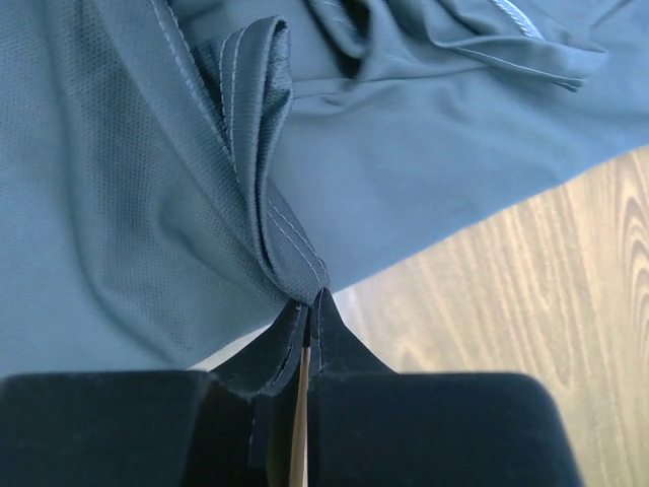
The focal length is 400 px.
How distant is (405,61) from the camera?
0.179 metres

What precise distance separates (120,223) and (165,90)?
60 millimetres

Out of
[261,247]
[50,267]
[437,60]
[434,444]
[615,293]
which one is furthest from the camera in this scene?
[615,293]

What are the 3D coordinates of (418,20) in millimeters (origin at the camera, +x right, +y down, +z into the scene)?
(40, -98, 173)

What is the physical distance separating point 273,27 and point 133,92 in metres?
0.059

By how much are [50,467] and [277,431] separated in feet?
0.093

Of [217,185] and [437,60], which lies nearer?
[217,185]

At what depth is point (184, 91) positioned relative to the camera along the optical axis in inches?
5.41

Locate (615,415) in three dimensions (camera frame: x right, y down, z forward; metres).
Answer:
(0.207, 0.121, 0.285)

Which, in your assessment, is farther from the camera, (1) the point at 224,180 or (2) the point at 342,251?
(2) the point at 342,251

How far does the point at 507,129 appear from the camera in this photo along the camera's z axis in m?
0.216

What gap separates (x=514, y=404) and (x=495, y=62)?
0.647 feet

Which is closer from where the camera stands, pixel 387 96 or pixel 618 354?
pixel 387 96

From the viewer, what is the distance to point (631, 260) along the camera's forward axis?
0.261 m

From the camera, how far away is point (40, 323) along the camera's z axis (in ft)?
0.552

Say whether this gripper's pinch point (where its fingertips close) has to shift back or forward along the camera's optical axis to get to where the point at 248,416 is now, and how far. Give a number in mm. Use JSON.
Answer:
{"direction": "back", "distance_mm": 103}

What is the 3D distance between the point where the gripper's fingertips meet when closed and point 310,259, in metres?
0.024

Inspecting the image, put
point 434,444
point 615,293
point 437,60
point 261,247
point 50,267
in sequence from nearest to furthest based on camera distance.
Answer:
point 434,444
point 261,247
point 50,267
point 437,60
point 615,293

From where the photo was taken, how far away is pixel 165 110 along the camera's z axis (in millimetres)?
138

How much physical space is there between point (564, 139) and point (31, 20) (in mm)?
255

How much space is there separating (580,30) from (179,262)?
227 millimetres

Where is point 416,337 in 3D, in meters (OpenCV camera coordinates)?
(0.051, 0.051, 0.225)

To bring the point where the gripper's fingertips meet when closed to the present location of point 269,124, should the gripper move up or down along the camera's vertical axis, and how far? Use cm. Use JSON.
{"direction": "up", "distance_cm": 6.0}

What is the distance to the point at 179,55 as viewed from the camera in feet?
0.451

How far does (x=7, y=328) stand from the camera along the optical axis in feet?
0.543

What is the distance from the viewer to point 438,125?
0.205 metres

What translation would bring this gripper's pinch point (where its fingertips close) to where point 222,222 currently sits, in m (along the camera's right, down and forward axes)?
(-0.035, -0.028, 0.007)
